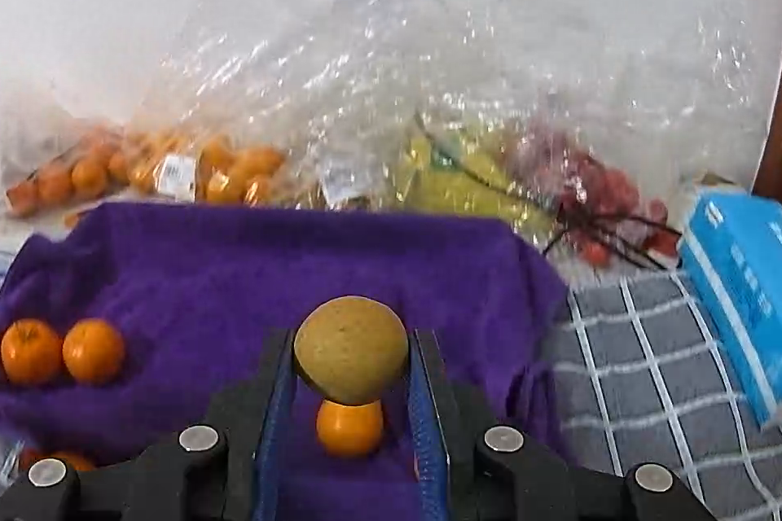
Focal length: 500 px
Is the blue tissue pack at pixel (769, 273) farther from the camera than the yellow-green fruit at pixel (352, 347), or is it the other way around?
The blue tissue pack is further.
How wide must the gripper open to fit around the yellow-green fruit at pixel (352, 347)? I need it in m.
Best guess: 0.025 m.
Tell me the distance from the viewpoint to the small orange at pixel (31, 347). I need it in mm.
254 mm, roughly.
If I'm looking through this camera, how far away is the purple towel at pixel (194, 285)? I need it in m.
0.348 m, roughly.
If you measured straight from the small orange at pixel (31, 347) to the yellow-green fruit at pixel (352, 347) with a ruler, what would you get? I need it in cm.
Just about 24.9 cm.
